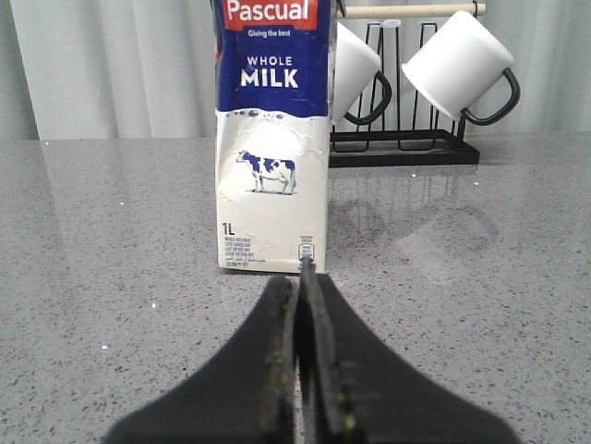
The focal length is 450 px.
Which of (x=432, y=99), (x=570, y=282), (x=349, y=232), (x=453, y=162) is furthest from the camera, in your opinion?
(x=453, y=162)

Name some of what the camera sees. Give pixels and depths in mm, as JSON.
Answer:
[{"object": "milk", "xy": [272, 139], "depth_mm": 279}, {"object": "grey counter", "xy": [112, 278], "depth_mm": 317}]

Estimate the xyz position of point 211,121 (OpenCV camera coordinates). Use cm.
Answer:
(-13.4, -12.7, 72.1)

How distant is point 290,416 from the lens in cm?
6.7

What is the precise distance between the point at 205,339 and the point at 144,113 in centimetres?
54.0

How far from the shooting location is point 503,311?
273 millimetres

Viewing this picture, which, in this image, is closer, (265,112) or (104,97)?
(265,112)

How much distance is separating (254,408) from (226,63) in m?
0.24

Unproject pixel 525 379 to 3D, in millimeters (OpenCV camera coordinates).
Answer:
(111, 86, 221)

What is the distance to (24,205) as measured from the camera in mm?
452

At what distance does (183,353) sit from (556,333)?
0.20 metres

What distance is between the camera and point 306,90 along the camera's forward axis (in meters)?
0.27

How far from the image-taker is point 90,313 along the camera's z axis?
0.28 metres

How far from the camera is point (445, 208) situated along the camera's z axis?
1.391 ft

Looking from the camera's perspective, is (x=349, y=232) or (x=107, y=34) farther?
(x=107, y=34)

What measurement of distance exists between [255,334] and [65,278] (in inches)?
11.02

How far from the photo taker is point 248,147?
0.932ft

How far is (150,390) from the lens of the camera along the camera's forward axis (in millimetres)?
219
